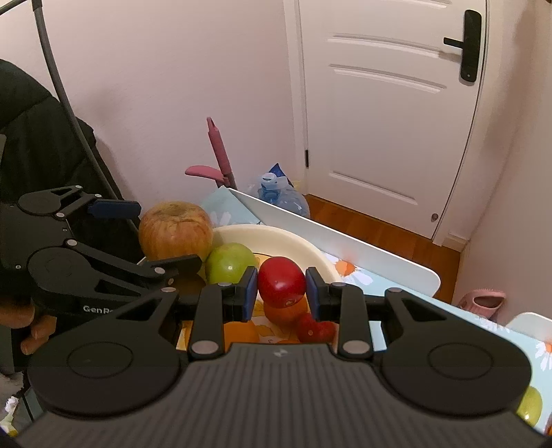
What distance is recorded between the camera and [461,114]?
747 millimetres

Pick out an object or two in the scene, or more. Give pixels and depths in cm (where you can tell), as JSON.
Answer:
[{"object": "bench", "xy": [448, 310]}, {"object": "red fruit", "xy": [281, 281], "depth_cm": 13.0}, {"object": "orange", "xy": [286, 312]}]

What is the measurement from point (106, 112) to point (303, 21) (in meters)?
0.865

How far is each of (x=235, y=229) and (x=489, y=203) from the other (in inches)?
44.24

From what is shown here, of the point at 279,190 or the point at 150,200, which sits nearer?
the point at 150,200

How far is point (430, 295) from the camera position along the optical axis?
0.221 m

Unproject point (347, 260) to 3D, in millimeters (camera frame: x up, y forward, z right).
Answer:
(-52, 266, 72)

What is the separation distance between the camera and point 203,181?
2.981 ft

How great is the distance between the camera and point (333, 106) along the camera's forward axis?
1083 millimetres

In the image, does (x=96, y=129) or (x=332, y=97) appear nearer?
(x=96, y=129)

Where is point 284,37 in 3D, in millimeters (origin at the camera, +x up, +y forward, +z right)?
(771, 946, 20)

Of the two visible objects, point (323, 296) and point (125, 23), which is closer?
point (323, 296)

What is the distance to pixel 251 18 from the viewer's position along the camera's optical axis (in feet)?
2.507

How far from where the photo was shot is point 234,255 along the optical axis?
0.231 m

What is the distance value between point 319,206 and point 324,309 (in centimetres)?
139.4

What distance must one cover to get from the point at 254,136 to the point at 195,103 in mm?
351

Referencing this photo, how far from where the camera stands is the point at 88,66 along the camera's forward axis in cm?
41.3

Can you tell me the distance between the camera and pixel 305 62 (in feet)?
3.324
